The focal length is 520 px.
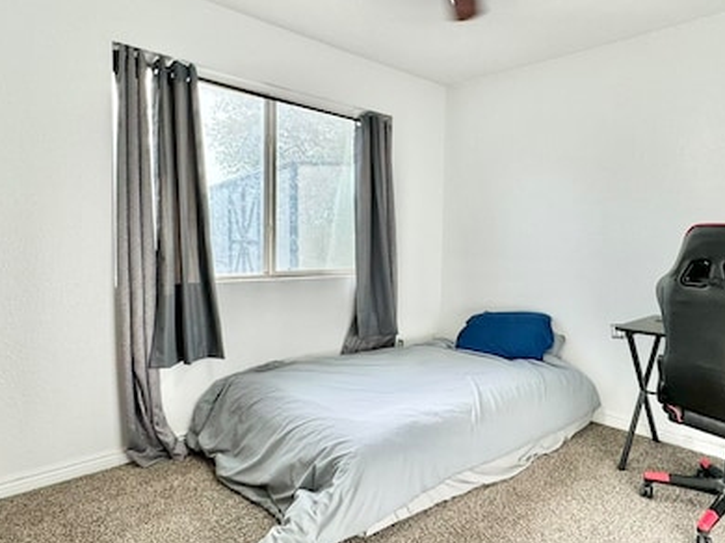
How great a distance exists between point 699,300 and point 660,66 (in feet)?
5.34

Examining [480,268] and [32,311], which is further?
[480,268]

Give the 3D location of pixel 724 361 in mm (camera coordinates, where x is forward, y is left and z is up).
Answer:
(1779, -1348, -336)

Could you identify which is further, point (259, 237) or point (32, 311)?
point (259, 237)

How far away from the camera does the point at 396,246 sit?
3795 mm

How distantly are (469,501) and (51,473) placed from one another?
1869 millimetres

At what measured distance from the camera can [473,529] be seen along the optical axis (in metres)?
2.01

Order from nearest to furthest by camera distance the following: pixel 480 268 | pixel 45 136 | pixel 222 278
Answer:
1. pixel 45 136
2. pixel 222 278
3. pixel 480 268

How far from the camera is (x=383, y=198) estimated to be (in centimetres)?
355

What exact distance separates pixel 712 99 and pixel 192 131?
2724mm

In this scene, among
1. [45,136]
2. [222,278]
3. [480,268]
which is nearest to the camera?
[45,136]

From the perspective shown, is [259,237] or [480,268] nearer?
[259,237]

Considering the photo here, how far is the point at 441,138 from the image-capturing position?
4026 mm

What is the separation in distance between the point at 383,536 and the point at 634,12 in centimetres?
279

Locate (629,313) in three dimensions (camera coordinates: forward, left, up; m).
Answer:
(2.93, -1.60, -0.25)

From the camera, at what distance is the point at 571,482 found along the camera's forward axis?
7.72 feet

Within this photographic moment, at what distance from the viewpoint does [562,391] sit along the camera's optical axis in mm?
2830

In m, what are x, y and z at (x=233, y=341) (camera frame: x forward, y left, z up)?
(3.07, 0.71, -0.40)

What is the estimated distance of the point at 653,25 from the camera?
269 centimetres

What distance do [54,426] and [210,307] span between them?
2.74 ft

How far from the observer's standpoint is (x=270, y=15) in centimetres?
297

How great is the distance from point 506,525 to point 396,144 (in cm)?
262

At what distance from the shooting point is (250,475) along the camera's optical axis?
7.63 ft
